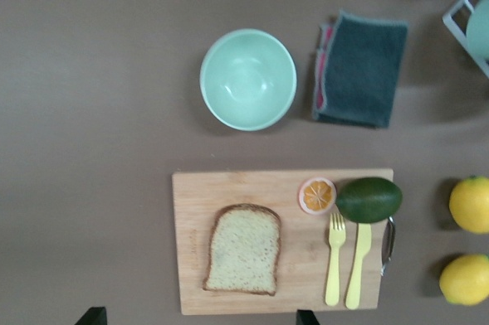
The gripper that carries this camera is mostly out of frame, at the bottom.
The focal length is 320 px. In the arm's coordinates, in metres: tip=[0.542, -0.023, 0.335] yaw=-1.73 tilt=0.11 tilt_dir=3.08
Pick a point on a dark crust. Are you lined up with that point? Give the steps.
Dark crust: pixel (242, 206)
Where the gripper would land: (213, 191)
Gap right in the image ≈ 0.044 m
Gap up in the image ≈ -0.023 m
Image right, in the arm's axes = (cos(yaw), sin(yaw)) = (cos(-1.73), sin(-1.73)) = (-0.159, -0.987)
Image up, in the arm's axes = (-sin(yaw), cos(yaw)) = (0.987, -0.159)
Move = gap right × image right + gap up × image up = 0.044 × (-0.159, -0.987) + (-0.023) × (0.987, -0.159) = (-0.030, -0.040) m
Goal = tip + move = (0.542, -0.023) + (-0.030, -0.040) = (0.512, -0.063) m
Length of the move = √((-0.030)² + (-0.040)²) = 0.050 m
Lined up (within 0.02 m)? 0.050 ≥ 0.02, so no
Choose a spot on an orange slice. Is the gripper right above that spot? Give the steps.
Orange slice: pixel (318, 190)
Where the gripper would land: (213, 191)
Gap right in the image ≈ 0.156 m
Gap up in the image ≈ 0.001 m
Image right, in the arm's axes = (cos(yaw), sin(yaw)) = (cos(-1.73), sin(-1.73)) = (-0.159, -0.987)
Image up, in the arm's axes = (-sin(yaw), cos(yaw)) = (0.987, -0.159)
Move = gap right × image right + gap up × image up = 0.156 × (-0.159, -0.987) + 0.001 × (0.987, -0.159) = (-0.024, -0.154) m
Goal = tip + move = (0.542, -0.023) + (-0.024, -0.154) = (0.518, -0.177) m
Length of the move = √((-0.024)² + (-0.154)²) = 0.156 m
Lined up (within 0.02 m)? 0.156 ≥ 0.02, so no
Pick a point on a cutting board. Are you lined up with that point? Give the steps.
Cutting board: pixel (202, 194)
Where the gripper would land: (213, 191)
Gap right in the image ≈ -0.017 m
Gap up in the image ≈ -0.004 m
Image right, in the arm's axes = (cos(yaw), sin(yaw)) = (cos(-1.73), sin(-1.73)) = (-0.159, -0.987)
Image up, in the arm's axes = (-sin(yaw), cos(yaw)) = (0.987, -0.159)
Move = gap right × image right + gap up × image up = -0.017 × (-0.159, -0.987) + (-0.004) × (0.987, -0.159) = (-0.001, 0.017) m
Goal = tip + move = (0.542, -0.023) + (-0.001, 0.017) = (0.541, -0.006) m
Length of the move = √((-0.001)² + 0.017²) = 0.017 m
Lined up (within 0.02 m)? 0.017 < 0.02, so yes
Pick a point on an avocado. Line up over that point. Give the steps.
Avocado: pixel (369, 199)
Where the gripper would land: (213, 191)
Gap right in the image ≈ 0.209 m
Gap up in the image ≈ -0.002 m
Image right, in the arm's axes = (cos(yaw), sin(yaw)) = (cos(-1.73), sin(-1.73)) = (-0.159, -0.987)
Image up, in the arm's axes = (-sin(yaw), cos(yaw)) = (0.987, -0.159)
Move = gap right × image right + gap up × image up = 0.209 × (-0.159, -0.987) + (-0.002) × (0.987, -0.159) = (-0.035, -0.206) m
Goal = tip + move = (0.542, -0.023) + (-0.035, -0.206) = (0.507, -0.229) m
Length of the move = √((-0.035)² + (-0.206)²) = 0.209 m
Lined up before the move (within 0.02 m)? 0.209 ≥ 0.02, so no
